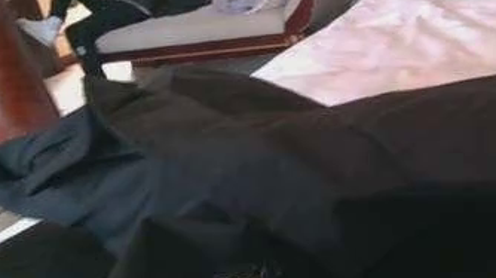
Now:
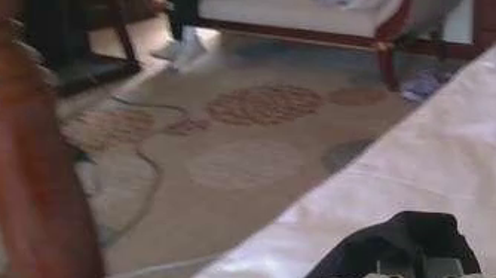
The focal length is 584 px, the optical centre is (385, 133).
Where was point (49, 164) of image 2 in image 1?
[9, 55]
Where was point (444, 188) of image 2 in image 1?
[361, 48]
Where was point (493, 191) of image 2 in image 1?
[402, 41]
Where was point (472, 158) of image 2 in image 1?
[382, 32]
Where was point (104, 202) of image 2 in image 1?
hidden
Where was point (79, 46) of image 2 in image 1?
out of view
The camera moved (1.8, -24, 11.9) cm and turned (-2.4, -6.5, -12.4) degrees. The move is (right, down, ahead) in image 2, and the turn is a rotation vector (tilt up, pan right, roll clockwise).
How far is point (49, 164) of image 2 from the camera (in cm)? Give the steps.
Match in image 1: (9, 55)
Lens distortion: small
With the camera's turn undone = (9, 55) rotated by (2.4, 6.5, 12.4) degrees = (119, -33)
Shift in y = -33 - 164 = -197 px
Pixels from centre = -33 - 133 = -166 px
Depth = (focal length * move down - pixels from centre * move ahead) / shift = (584 * (-24) - (-166) * 11.9) / (-197) = (-14016 - (-1975.4)) / (-197) = -12040.6 / (-197) = 61.1 cm
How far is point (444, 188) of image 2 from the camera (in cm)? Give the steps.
Match in image 1: (361, 48)
Lens distortion: small
With the camera's turn undone = (361, 48) rotated by (2.4, 6.5, 12.4) degrees = (449, 27)
Shift in y = 27 - 188 = -161 px
Pixels from centre = 27 - 133 = -106 px
Depth = (focal length * move down - pixels from centre * move ahead) / shift = (584 * (-24) - (-106) * 11.9) / (-161) = (-14016 - (-1261.4)) / (-161) = -12754.6 / (-161) = 79.2 cm
